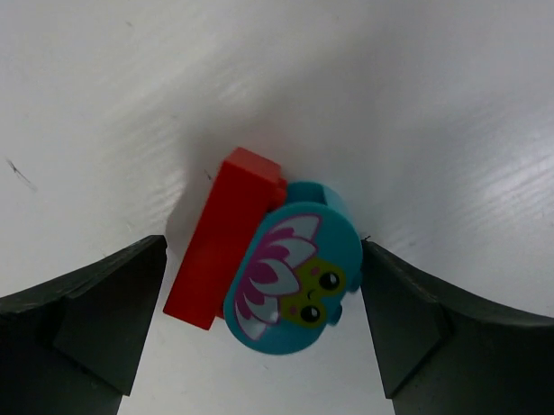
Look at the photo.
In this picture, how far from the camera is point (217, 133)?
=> About 14.3 cm from the camera.
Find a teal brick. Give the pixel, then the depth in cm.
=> (296, 268), 12.4 cm
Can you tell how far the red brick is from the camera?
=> Around 12.4 cm.
